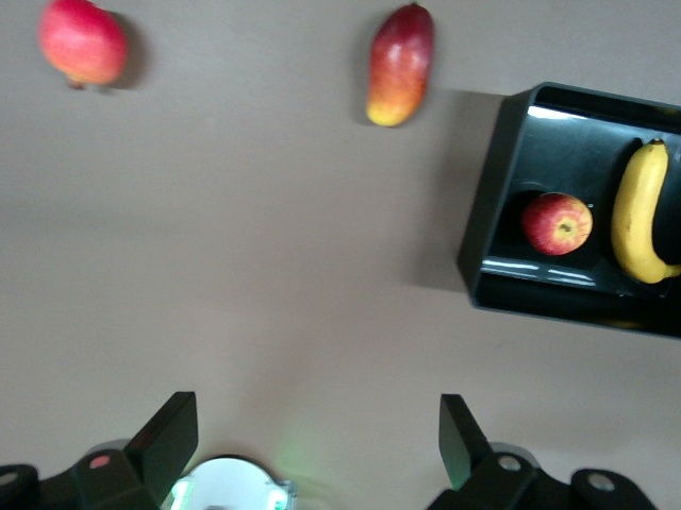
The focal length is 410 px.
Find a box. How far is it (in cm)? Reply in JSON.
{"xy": [491, 217], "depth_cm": 44.7}
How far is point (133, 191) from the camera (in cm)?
52.2
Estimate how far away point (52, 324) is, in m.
0.59
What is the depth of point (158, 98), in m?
0.48
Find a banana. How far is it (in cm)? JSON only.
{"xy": [637, 213], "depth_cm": 49.3}
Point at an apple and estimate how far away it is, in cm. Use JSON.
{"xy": [557, 224], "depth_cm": 46.8}
